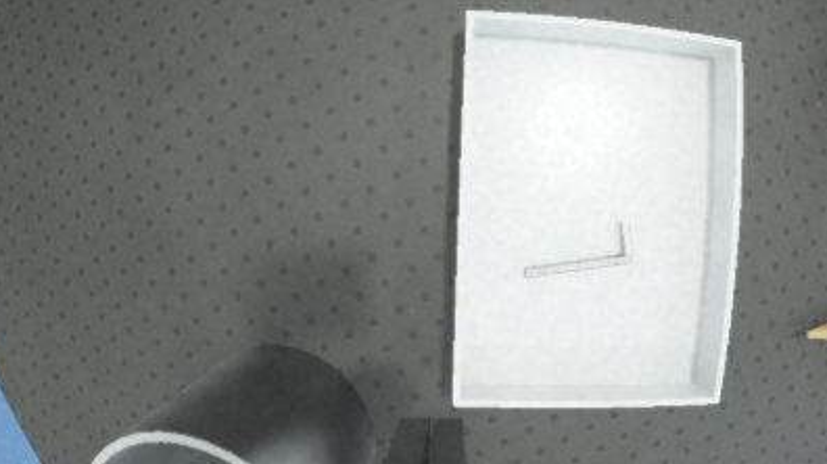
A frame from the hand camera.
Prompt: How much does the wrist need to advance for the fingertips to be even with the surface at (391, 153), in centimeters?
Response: 11.0 cm

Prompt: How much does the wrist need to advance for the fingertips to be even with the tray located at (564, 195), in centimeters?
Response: 10.8 cm

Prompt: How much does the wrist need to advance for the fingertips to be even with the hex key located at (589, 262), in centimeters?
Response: 10.3 cm

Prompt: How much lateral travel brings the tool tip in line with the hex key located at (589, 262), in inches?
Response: right: 2.3 in

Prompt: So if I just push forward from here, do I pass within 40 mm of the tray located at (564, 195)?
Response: no

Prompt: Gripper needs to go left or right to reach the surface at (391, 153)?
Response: left

